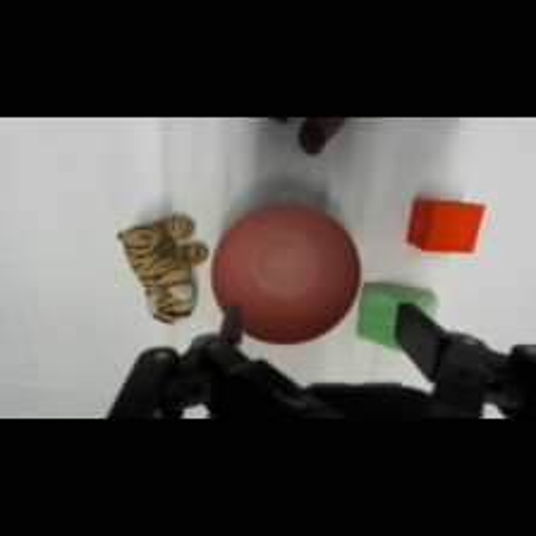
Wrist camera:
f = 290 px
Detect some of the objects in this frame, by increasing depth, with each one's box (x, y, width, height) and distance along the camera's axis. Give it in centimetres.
- red cube: [407, 201, 79, 53], 33.3 cm
- tiger plush toy: [120, 215, 88, 108], 34.1 cm
- green block: [357, 285, 81, 67], 39.0 cm
- pink bowl: [213, 206, 148, 139], 40.1 cm

